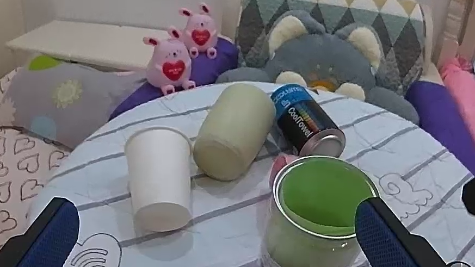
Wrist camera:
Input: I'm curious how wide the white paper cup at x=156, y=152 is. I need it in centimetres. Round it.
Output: 6 cm
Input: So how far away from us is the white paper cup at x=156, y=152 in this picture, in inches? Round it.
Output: 12 in
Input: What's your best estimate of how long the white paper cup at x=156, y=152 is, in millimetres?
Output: 103 mm
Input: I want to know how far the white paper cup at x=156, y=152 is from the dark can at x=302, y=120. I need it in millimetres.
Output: 176 mm
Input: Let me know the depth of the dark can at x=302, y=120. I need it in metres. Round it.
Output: 0.39 m
